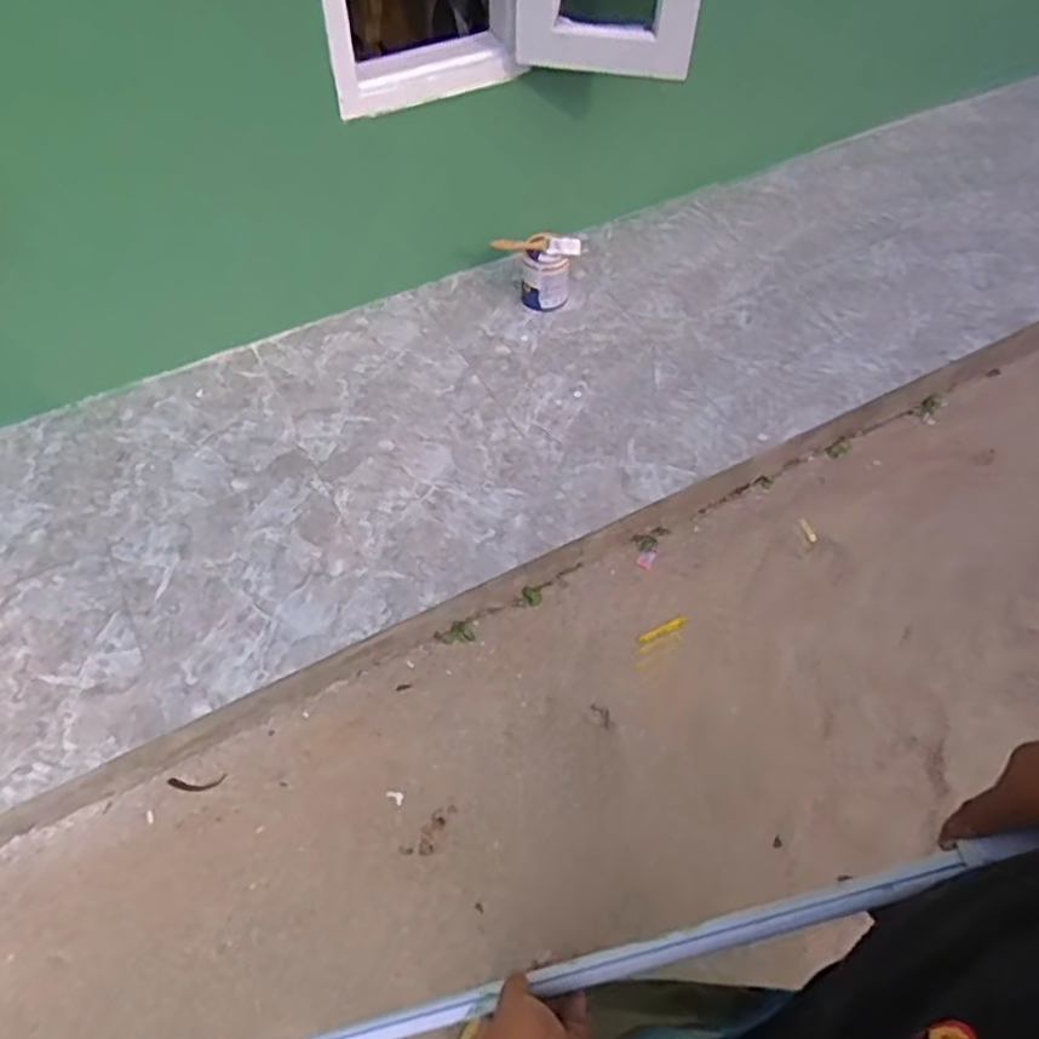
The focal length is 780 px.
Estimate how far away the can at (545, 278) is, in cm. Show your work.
Opposite edges: (545, 234), (542, 312)
Actual size ~ 17.7 cm
Apparent size = sqrt((545 - 542)**2 + (312 - 234)**2) = 78 px
Depth = focal length * actual size / apparent size = 780 * 17.7 / 78 = 177.0 cm
